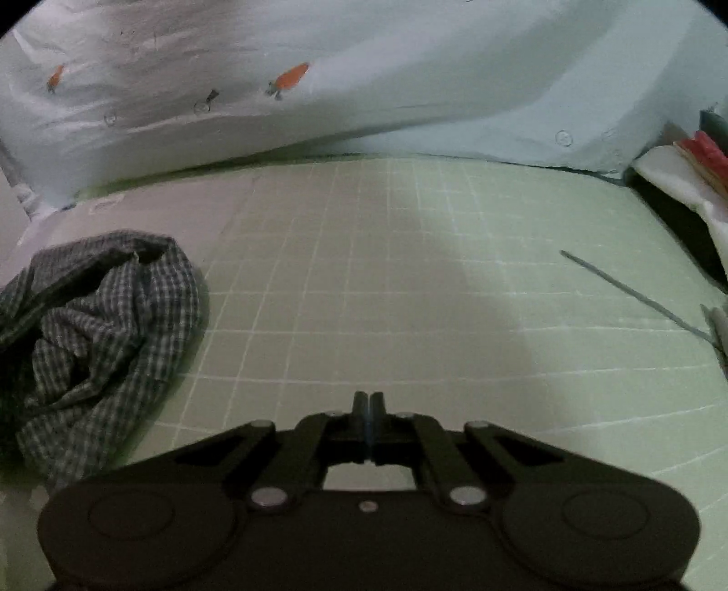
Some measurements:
additional distance the spot at pixel 385,265 beyond the spot at pixel 448,332:
2.3 inches.
depth of the spot at pixel 354,381:
9.3 inches.
the spot at pixel 486,124 distance to camera:
17.9 inches.
line length the spot at pixel 448,332 to the spot at pixel 658,416:
7.9 inches.
the spot at pixel 338,205 depth value:
15.8 inches.
the spot at pixel 504,122 distance to camera:
17.6 inches.
estimated depth of the spot at pixel 658,416:
7.8 inches.
measured distance the spot at pixel 338,205 to the spot at pixel 486,124:
11.0 inches.
